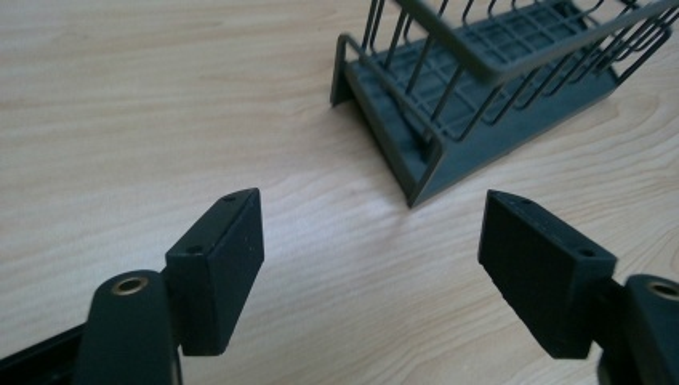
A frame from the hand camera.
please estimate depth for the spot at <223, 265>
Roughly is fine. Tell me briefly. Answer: 74 millimeters or so.
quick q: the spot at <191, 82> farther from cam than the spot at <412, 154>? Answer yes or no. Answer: yes
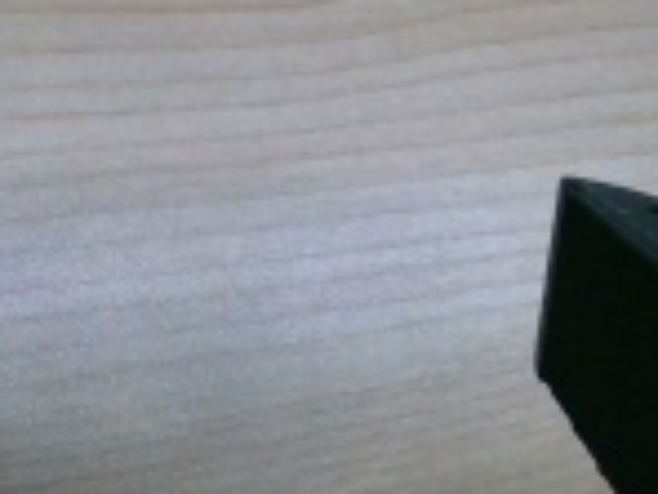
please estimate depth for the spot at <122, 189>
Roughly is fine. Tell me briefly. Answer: 139 millimeters or so.
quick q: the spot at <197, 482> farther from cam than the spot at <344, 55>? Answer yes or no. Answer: no
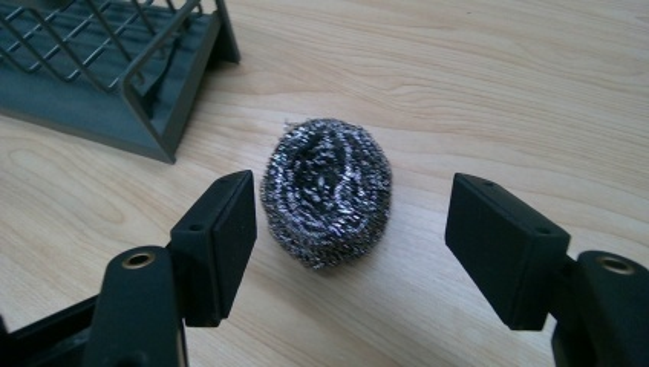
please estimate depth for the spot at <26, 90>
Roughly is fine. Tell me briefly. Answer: 204 millimeters or so.
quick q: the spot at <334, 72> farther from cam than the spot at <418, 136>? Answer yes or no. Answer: yes
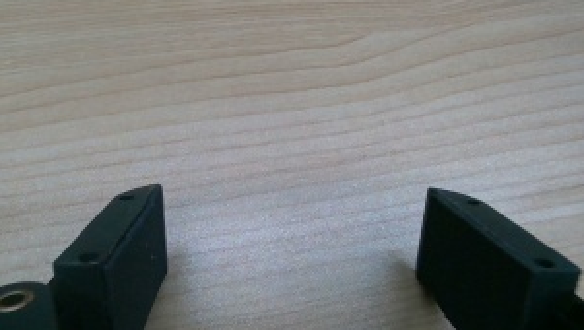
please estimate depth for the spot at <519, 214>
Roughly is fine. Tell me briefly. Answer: 123 millimeters or so.
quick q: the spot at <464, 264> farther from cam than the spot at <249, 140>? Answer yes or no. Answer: no
